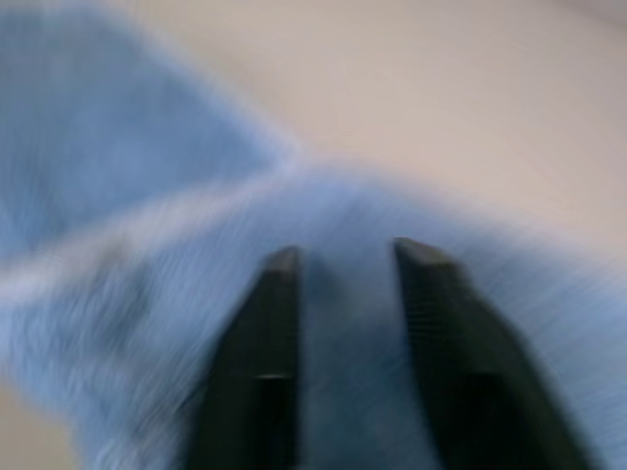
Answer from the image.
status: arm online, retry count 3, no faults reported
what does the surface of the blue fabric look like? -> it looks soft and fuzzy, with a pale whitish band running across part of it.
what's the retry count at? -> 3 retries
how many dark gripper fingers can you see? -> two fingers
How far does the camera sit from the spot at x=524, y=365? Measure in centimeters. -> 6.2cm
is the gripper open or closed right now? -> it's open, with a clear gap between the fingers.
The spot at x=64, y=206 vs the towel at x=119, y=128, which is nearer the lens? -> The spot at x=64, y=206
Estimate, in the real 3D scene, the distance from the towel at x=119, y=128 to the spot at x=127, y=243. Measure in centimeters. -> 6.6cm
